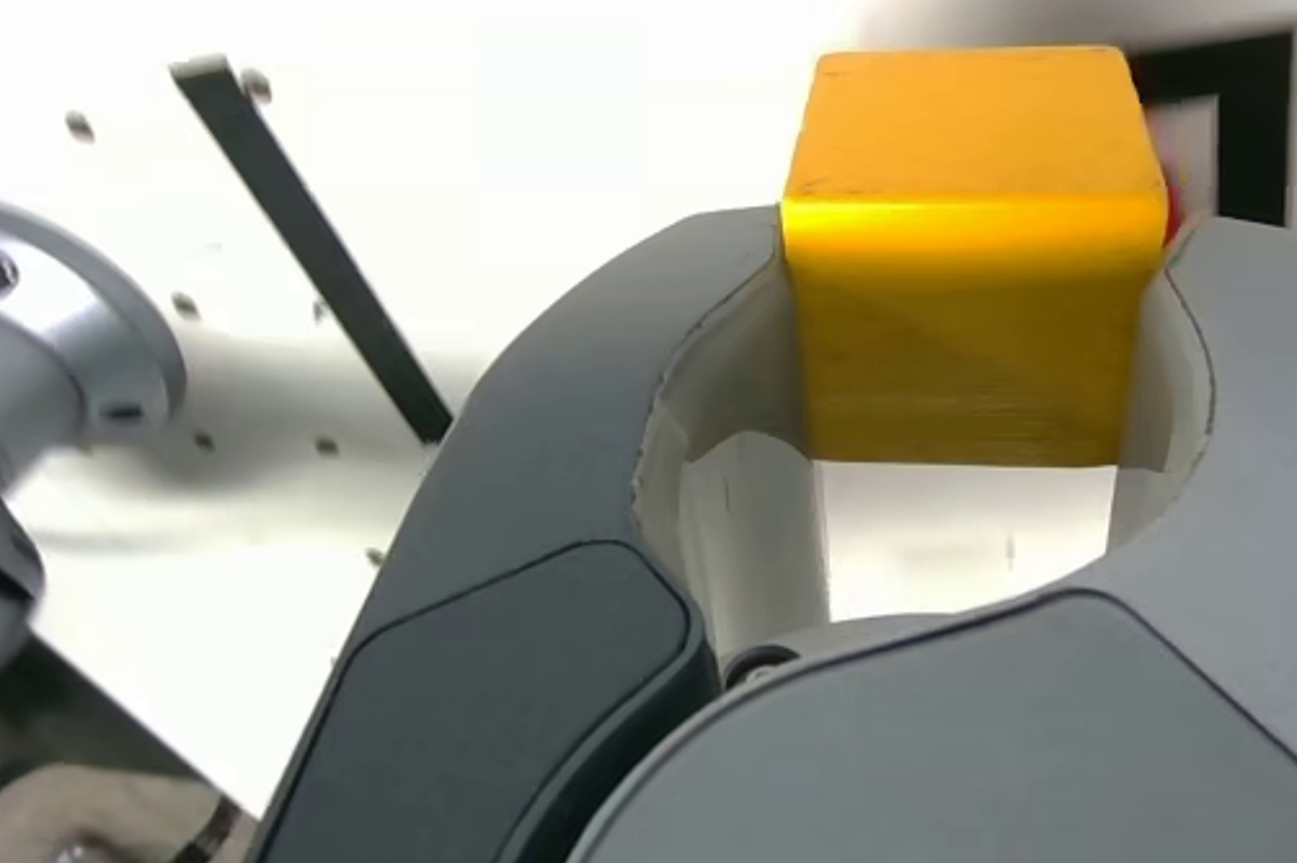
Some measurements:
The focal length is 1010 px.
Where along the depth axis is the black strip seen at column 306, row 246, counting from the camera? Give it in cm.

roughly 31.0 centimeters

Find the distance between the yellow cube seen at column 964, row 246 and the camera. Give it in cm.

roughly 10.2 centimeters

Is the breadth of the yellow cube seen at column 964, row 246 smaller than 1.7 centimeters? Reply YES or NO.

NO

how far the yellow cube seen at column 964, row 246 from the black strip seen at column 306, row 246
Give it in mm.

roughly 269 millimeters

